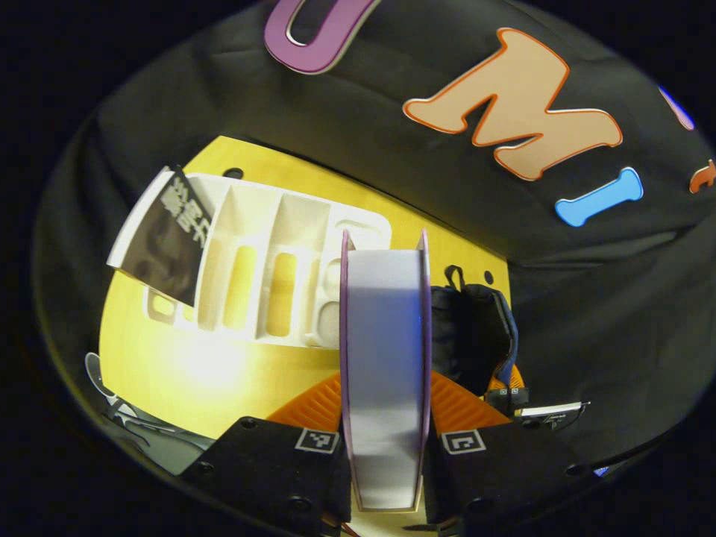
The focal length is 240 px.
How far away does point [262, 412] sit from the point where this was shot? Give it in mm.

345 mm

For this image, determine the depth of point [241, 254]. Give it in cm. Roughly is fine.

44 cm

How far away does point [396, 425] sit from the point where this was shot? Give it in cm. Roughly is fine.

8 cm

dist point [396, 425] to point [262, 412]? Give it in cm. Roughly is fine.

40 cm

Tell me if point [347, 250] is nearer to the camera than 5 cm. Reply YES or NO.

NO

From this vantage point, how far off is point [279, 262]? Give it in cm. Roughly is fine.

49 cm

